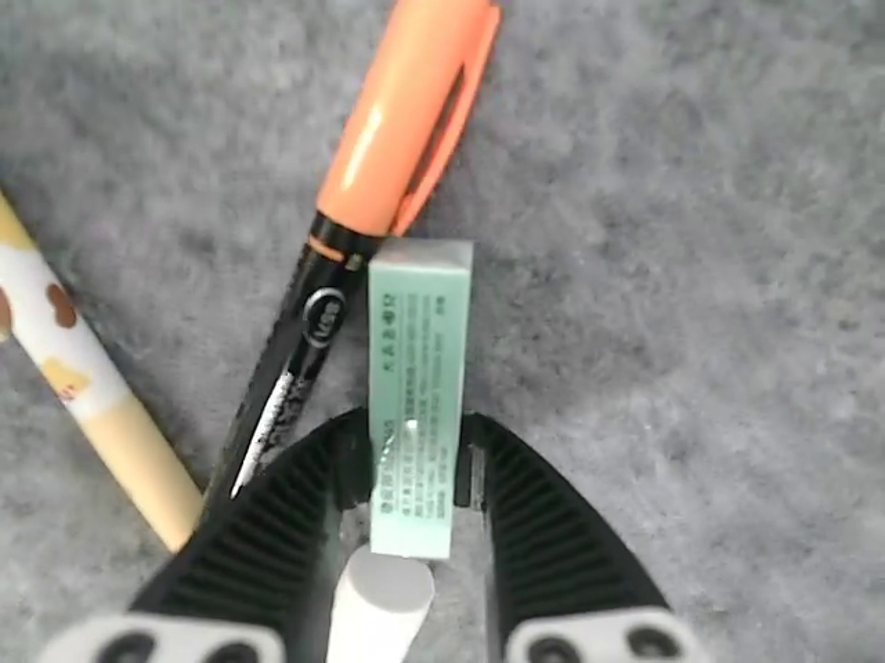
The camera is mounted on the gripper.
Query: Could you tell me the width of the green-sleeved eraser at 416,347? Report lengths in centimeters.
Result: 1.7 cm
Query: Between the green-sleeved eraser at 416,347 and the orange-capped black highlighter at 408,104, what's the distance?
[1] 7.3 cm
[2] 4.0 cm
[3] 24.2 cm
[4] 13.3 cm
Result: [2]
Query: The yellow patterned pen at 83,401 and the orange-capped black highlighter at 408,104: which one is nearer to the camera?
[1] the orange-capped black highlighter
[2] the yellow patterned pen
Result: [1]
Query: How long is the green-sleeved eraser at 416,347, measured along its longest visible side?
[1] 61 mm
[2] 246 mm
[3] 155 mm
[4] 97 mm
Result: [1]
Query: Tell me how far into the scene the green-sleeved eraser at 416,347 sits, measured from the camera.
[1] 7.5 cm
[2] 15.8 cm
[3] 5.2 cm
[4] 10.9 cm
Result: [4]
